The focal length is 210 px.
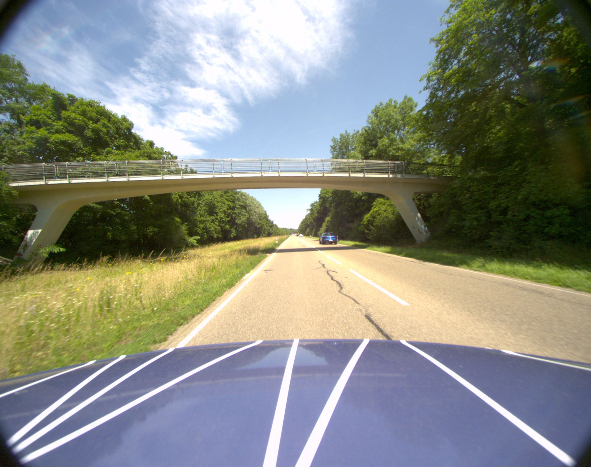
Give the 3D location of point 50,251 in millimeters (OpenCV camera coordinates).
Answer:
(-16565, 1067, 13963)

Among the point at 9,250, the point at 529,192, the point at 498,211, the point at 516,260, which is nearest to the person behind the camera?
the point at 529,192

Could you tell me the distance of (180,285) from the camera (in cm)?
656

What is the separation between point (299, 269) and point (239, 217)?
4260 cm

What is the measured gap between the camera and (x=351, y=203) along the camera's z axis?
134ft

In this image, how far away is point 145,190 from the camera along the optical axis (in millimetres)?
14627

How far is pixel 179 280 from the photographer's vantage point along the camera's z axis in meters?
7.27

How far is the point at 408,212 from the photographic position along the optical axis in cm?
1818

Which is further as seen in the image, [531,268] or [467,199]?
[467,199]

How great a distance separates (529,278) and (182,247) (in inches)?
1442

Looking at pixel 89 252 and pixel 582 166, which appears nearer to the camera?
pixel 582 166

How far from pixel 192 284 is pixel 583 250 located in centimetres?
1503

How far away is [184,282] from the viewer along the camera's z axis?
708cm

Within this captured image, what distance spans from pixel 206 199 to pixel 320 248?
1035 inches

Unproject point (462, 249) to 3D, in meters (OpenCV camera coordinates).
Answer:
(10.60, 0.84, 13.27)

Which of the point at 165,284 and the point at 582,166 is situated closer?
the point at 165,284

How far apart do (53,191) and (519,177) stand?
89.5 ft

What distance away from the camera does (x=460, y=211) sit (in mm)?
16158

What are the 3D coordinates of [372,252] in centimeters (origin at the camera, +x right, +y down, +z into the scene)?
(589, 132, 1613)

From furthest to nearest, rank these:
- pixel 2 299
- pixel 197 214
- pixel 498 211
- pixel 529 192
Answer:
pixel 197 214
pixel 498 211
pixel 529 192
pixel 2 299

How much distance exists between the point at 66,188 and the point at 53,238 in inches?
164

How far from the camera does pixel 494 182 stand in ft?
38.0

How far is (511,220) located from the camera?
10.1 meters
